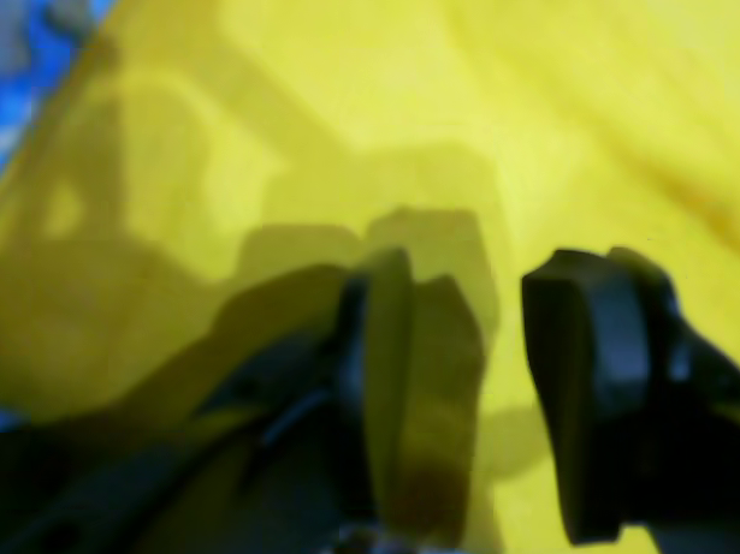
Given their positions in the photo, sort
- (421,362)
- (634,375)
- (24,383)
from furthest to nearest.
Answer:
(421,362), (24,383), (634,375)

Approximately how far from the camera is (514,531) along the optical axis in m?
0.147

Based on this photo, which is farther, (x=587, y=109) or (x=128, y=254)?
(x=587, y=109)

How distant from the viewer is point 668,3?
0.177 metres

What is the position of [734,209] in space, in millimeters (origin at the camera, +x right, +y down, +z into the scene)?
(108, -21, 180)

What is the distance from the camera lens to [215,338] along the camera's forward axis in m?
0.128

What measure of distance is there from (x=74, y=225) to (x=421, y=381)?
0.070 m

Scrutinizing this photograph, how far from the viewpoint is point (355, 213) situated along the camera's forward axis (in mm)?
140

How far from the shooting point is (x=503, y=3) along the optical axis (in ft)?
0.515

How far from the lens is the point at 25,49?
12.3cm

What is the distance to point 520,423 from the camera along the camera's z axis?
0.491ft

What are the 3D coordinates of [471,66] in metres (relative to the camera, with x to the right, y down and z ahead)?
(0.024, -0.048, 0.153)

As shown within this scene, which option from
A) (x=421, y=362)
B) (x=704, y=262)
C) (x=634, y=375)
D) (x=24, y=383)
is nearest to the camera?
(x=634, y=375)

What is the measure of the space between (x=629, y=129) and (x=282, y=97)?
91 mm

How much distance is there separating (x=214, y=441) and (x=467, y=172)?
9.3 cm

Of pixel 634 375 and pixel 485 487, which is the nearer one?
pixel 634 375

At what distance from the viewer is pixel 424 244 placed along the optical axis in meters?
0.145

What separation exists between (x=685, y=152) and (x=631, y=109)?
0.073 ft

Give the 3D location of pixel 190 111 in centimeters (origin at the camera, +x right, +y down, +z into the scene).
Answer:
(-3.1, -3.0, 13.1)

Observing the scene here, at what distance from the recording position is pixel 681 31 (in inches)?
7.01

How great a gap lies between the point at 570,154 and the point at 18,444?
0.423 feet

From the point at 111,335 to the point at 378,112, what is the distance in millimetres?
68
